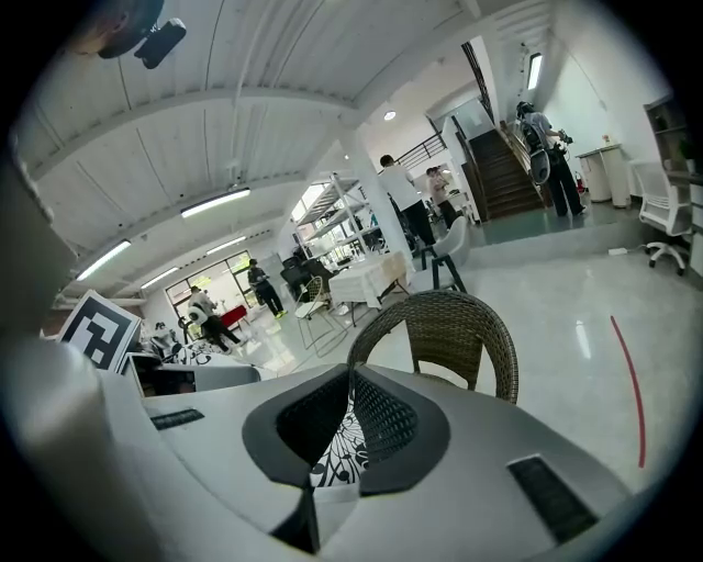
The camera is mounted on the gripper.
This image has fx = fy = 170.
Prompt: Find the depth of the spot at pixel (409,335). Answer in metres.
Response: 0.55

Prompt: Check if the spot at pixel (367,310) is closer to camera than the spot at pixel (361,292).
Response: no

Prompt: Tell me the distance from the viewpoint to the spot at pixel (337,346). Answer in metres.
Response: 1.66

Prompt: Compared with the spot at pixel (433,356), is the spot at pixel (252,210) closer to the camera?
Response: no

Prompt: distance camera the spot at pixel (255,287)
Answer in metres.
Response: 3.65

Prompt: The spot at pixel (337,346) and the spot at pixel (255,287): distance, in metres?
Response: 2.98

